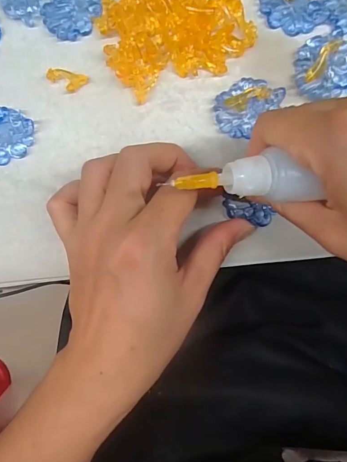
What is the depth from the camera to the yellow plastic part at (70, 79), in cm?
20.6
